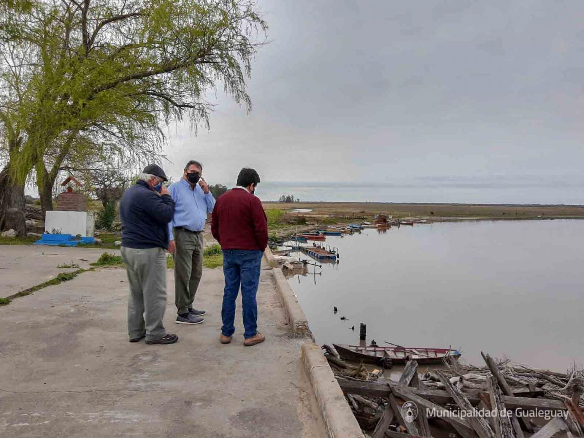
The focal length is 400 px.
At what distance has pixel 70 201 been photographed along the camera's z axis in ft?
48.4

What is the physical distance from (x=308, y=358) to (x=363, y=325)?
1255 cm

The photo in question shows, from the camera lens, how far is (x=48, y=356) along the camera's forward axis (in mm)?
3979

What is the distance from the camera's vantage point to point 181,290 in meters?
5.08

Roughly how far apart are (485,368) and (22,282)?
33.8 ft

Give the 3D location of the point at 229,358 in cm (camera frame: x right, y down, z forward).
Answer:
(-63, 140, 400)

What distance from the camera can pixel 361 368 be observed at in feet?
22.7

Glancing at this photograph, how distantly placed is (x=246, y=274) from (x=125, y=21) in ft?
46.6

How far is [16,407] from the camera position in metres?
2.96

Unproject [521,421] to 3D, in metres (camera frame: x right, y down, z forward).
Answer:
(3.60, 3.18, 6.27)

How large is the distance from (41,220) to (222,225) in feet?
61.7

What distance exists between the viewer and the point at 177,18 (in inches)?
506

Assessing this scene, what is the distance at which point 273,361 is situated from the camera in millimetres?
3936

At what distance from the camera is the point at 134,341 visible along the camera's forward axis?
4438mm

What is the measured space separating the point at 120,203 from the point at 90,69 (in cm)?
1096

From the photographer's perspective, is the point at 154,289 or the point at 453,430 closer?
the point at 154,289

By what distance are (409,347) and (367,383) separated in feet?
35.5

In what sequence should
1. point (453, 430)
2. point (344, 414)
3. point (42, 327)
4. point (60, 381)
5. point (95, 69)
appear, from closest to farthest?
point (344, 414) < point (60, 381) < point (42, 327) < point (453, 430) < point (95, 69)

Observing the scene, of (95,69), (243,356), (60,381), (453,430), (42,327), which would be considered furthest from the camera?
(95,69)

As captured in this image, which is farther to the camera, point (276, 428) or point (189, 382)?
point (189, 382)

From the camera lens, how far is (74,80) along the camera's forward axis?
12672mm

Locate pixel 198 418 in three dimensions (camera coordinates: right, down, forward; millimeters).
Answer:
(-671, 1434, 2871)

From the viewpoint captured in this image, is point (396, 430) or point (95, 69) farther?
point (95, 69)
